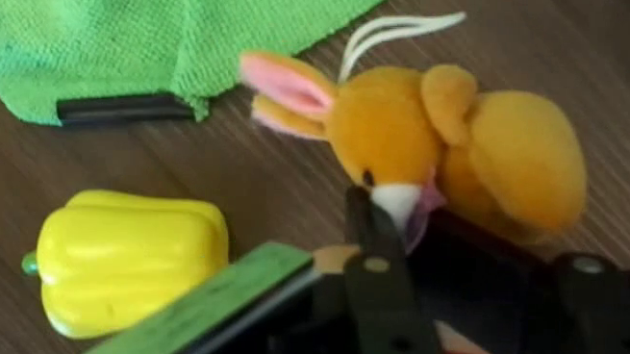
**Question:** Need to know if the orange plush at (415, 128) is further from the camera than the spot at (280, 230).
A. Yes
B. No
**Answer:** B

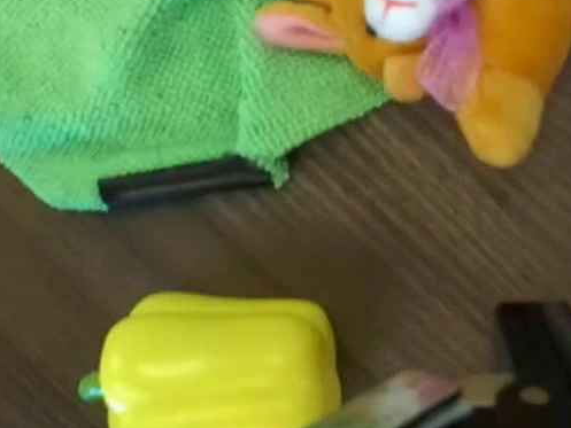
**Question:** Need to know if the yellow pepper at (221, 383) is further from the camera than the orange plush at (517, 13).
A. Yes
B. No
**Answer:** A

